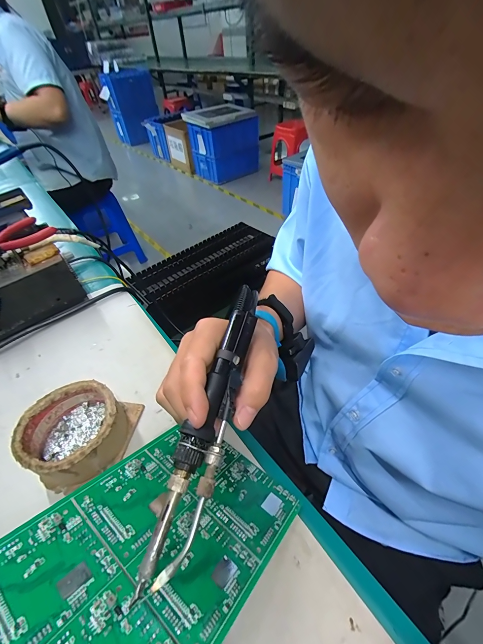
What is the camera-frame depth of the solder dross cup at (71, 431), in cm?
26.8
